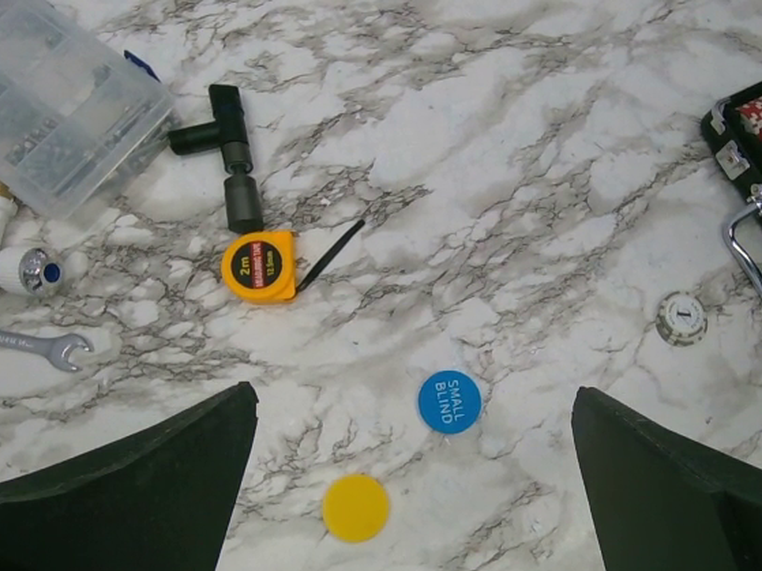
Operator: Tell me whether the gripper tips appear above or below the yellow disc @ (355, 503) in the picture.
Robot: Above
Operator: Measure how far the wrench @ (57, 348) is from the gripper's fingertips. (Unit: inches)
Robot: 15.4 inches
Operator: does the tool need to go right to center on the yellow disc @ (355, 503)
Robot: No
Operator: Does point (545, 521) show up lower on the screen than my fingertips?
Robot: Yes
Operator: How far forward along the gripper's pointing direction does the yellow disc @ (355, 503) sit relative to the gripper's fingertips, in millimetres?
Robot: 80 millimetres
